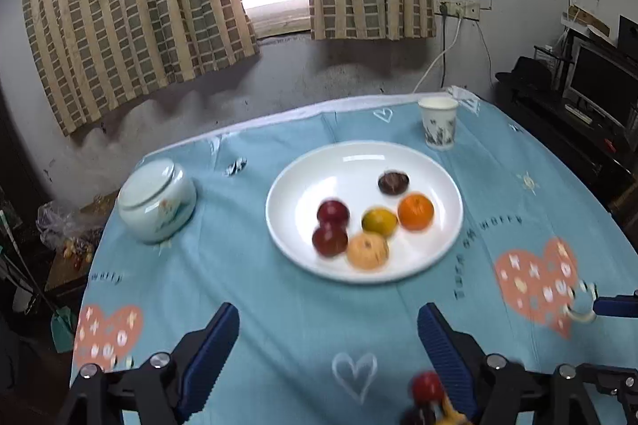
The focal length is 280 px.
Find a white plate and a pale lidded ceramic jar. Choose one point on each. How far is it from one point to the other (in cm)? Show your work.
White plate: pixel (434, 186), depth: about 36.6 cm
Pale lidded ceramic jar: pixel (156, 200), depth: about 33.0 cm
Difference in the image plane: about 39.2 cm
Depth difference = 36.6 - 33.0 = 3.6 cm
Straight-line distance = sqrt(difference in the image plane^2 + depth difference^2) = sqrt(39.2^2 + 3.6^2) = 39.4 cm
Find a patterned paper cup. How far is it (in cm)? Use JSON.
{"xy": [438, 122], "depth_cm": 40.6}
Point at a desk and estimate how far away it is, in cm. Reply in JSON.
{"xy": [281, 416], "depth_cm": 20.9}
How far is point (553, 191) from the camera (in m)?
0.34
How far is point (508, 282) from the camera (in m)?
0.27
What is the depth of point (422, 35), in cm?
74.7
